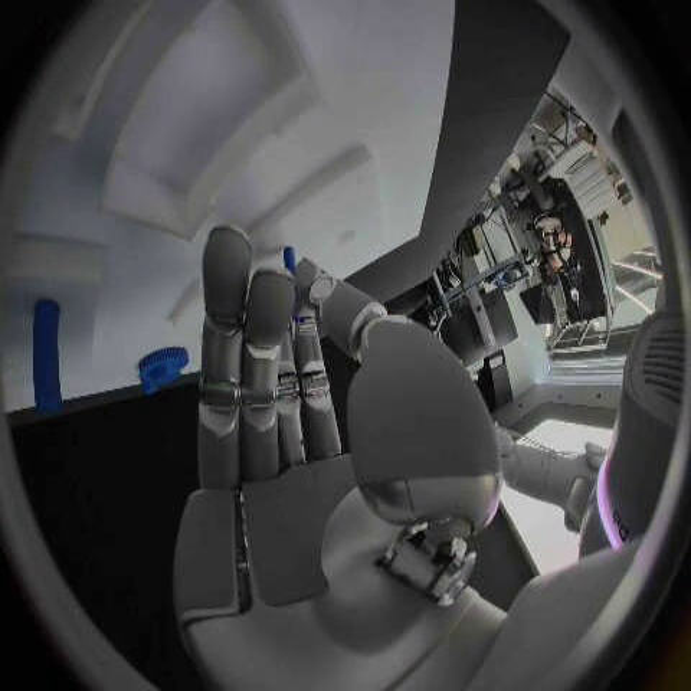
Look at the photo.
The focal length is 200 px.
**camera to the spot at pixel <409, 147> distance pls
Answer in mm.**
Its depth is about 90 mm.

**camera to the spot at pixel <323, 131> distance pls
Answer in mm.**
Somewhere near 66 mm.

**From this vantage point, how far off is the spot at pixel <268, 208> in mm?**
Maybe 91 mm.

